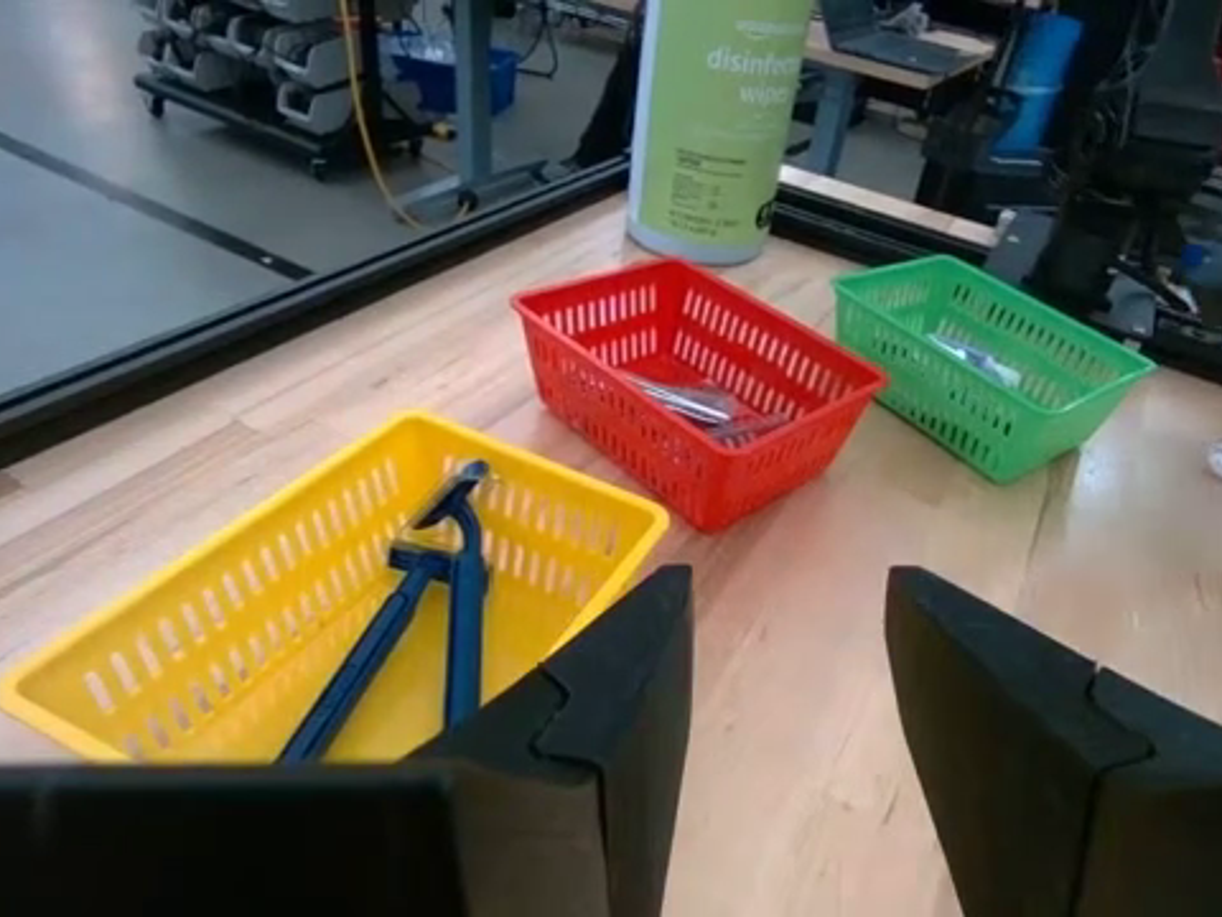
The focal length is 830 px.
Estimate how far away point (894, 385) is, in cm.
45.7
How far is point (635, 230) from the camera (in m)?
0.60
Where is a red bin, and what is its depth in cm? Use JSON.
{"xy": [658, 322], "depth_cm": 46.3}
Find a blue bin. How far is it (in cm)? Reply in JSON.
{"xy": [434, 72], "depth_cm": 299.1}
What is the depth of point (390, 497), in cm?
30.5
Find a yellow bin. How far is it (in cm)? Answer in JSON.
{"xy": [184, 678], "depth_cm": 24.2}
